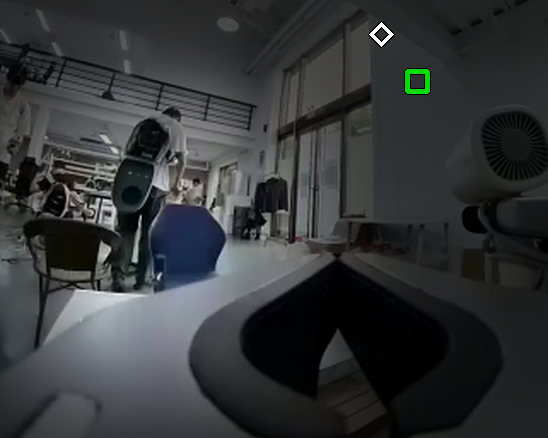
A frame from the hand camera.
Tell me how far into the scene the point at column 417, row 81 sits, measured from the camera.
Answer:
It's about 2.34 m away.
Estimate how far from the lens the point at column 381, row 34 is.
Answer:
It's 2.74 m away.
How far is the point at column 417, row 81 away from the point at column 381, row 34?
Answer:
Looks like 1.09 m.
